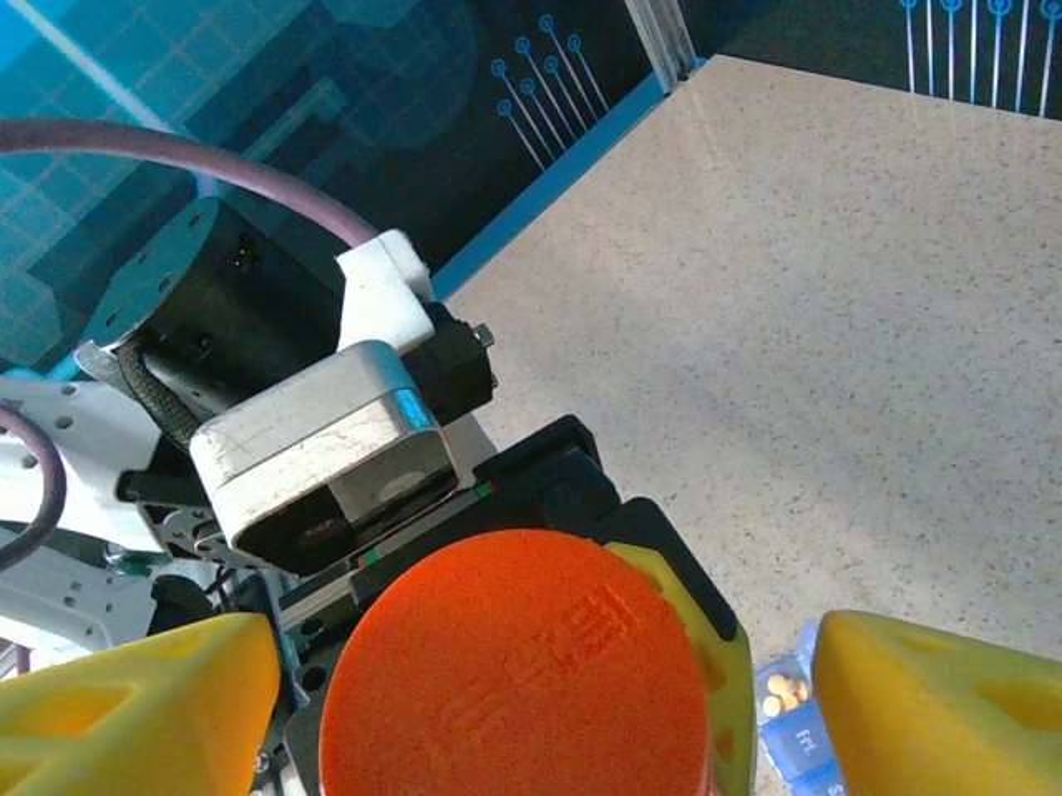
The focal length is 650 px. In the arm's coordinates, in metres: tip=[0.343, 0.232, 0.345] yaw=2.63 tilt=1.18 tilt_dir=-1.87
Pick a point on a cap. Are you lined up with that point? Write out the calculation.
Cap: at (516, 680)
Where the gripper would land, going straight down: (543, 645)
Offset right in the picture ≈ 0.004 m
Offset up in the picture ≈ -0.008 m
Picture right, in the arm's axes = (cos(yaw), sin(yaw)) = (cos(2.63), sin(2.63)) = (-0.872, 0.490)
Picture up, in the arm's axes = (-sin(yaw), cos(yaw)) = (-0.490, -0.872)
Move = offset right * picture right + offset up * picture up = 0.004 * (-0.872, 0.490) + (-0.008) * (-0.490, -0.872) = (0.000, 0.009) m
Goal = tip + move = (0.343, 0.232) + (0.000, 0.009) = (0.343, 0.241) m
Length of the move = sqrt(0.000^2 + 0.009^2) = 0.009 m
Lined up (within 0.02 m)? 0.009 < 0.02, so yes
